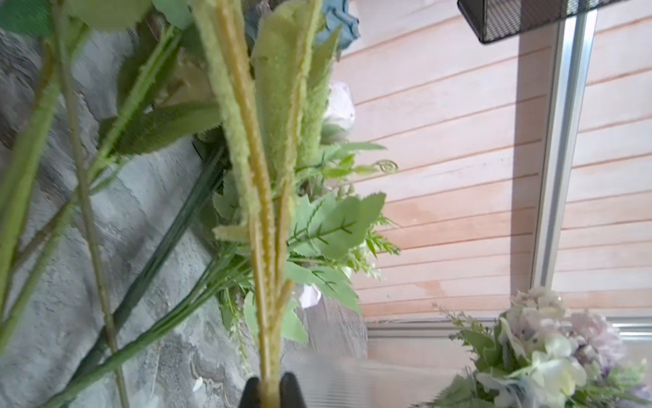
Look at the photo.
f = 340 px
Input: distance camera the fuzzy yellow-green flower stem at pixel (262, 222)
Answer in inches.
Output: 2.9 in
Input: distance camera the surface at (455, 396)
Answer in inches.
Output: 14.3 in
Input: distance camera the surface at (507, 113)
Answer in inches.
Output: 22.3 in
